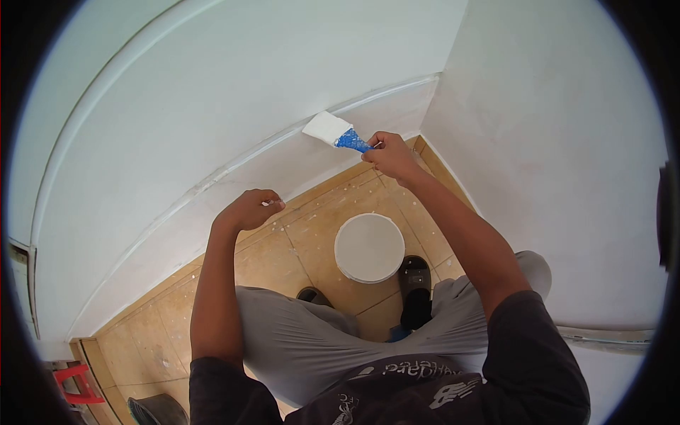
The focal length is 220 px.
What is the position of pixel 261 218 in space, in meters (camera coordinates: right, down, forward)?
(-0.133, 0.002, 0.349)

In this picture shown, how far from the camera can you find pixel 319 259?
0.745m

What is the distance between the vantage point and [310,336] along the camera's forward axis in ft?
1.170

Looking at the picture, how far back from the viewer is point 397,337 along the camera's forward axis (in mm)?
646

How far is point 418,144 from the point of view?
0.795m

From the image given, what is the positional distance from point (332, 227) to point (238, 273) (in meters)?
0.400

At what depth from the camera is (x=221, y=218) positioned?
1.032 feet

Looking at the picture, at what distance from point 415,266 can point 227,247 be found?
585mm

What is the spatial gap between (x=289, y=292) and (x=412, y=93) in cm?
74.7

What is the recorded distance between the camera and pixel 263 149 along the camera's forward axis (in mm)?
447

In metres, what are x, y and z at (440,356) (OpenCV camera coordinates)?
(0.176, 0.248, 0.298)

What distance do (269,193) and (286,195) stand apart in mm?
279

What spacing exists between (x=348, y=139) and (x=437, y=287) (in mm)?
455

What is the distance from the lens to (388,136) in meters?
0.374

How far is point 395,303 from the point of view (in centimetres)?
68.4

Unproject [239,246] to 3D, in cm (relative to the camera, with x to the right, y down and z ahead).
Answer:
(-38.9, 11.3, 76.6)

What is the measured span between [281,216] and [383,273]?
412mm

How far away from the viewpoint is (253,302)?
1.135ft
